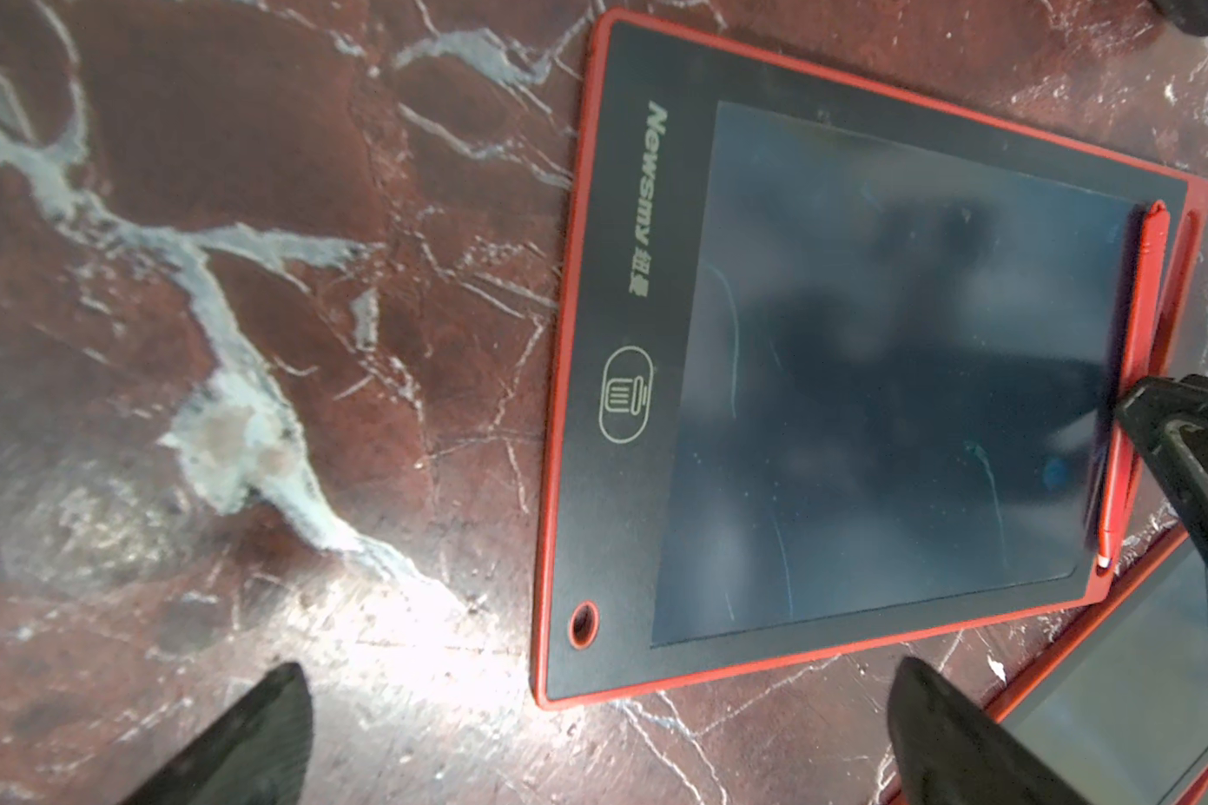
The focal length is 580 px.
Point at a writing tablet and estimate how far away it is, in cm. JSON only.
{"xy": [874, 285], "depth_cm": 15.0}
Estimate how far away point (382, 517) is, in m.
0.12
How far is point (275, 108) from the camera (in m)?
0.10
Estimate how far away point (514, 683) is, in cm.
13.6
